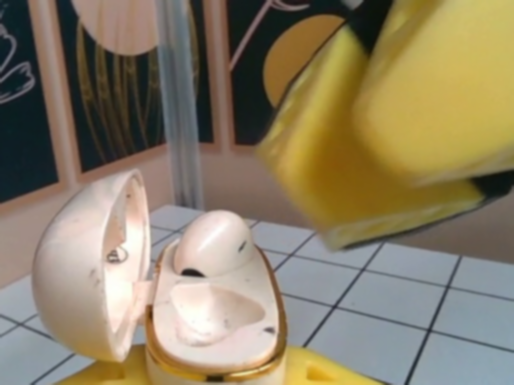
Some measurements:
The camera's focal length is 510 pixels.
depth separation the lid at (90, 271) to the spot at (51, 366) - 41.5 centimeters
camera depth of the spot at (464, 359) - 48.8 centimeters
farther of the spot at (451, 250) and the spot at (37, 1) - the spot at (451, 250)
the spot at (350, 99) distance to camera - 11.8 centimeters
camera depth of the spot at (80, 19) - 70.6 centimeters
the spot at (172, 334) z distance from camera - 7.4 centimeters
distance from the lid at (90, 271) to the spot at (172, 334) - 1.7 centimeters
